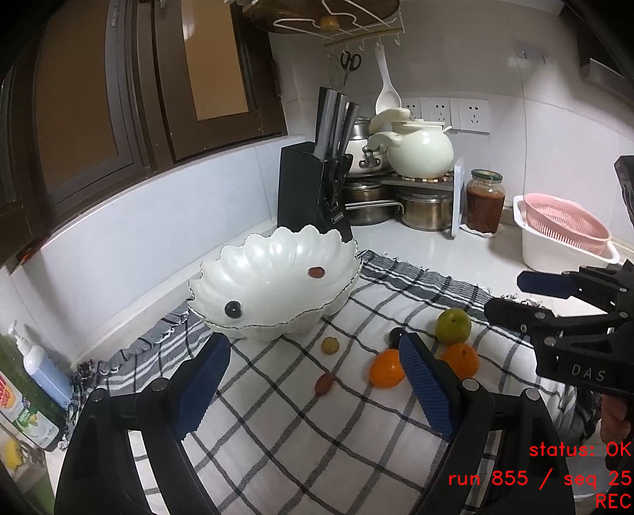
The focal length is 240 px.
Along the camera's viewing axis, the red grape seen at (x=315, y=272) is 434 millimetres out.
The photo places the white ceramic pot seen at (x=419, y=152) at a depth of 423 millimetres.
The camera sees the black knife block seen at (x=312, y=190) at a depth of 445 millimetres.
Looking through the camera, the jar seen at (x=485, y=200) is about 439 millimetres away.
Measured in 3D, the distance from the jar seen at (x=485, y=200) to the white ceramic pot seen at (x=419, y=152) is 193 millimetres.
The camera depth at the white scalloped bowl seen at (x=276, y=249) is 494 millimetres.
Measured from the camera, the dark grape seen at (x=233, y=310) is 366 millimetres away.
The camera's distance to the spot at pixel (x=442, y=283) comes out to 368 millimetres.
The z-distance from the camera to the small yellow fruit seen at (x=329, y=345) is 294 millimetres.
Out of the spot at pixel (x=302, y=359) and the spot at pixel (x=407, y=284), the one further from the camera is the spot at pixel (x=407, y=284).
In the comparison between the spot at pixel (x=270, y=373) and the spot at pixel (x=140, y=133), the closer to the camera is the spot at pixel (x=270, y=373).
